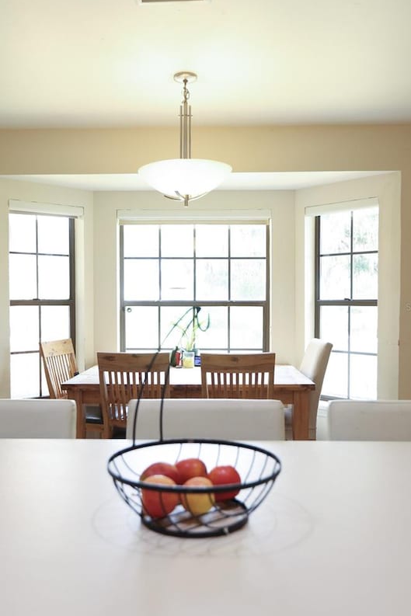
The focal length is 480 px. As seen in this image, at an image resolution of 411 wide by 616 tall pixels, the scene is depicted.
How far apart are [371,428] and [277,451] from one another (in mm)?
396

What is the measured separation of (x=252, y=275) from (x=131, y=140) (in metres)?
1.43

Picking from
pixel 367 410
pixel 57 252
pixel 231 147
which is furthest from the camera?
pixel 57 252

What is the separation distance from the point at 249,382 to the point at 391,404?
1.05 m

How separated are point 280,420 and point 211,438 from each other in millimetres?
238

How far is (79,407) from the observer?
2.78 m

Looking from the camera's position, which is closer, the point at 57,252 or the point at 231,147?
the point at 231,147

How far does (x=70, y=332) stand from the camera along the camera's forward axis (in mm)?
3894

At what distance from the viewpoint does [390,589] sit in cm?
71

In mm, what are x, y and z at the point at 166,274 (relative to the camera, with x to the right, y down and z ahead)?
(-323, -277, 4003)

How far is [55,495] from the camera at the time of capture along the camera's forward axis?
107 cm

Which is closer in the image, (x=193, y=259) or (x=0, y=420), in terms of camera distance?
(x=0, y=420)

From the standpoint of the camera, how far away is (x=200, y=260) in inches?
157

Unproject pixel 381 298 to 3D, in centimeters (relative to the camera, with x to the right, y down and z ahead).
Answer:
(121, -6, 335)

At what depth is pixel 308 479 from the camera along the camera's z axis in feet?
3.87

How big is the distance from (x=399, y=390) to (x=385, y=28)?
213cm

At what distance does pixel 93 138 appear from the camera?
10.6ft

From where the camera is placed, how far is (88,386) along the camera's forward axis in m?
2.73

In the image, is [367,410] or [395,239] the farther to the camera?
[395,239]

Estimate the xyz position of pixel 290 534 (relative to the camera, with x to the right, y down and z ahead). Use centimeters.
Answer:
(16, 42, 89)

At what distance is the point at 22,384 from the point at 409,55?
3224mm

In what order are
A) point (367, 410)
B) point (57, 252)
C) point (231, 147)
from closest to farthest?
point (367, 410), point (231, 147), point (57, 252)

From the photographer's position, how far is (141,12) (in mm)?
1882
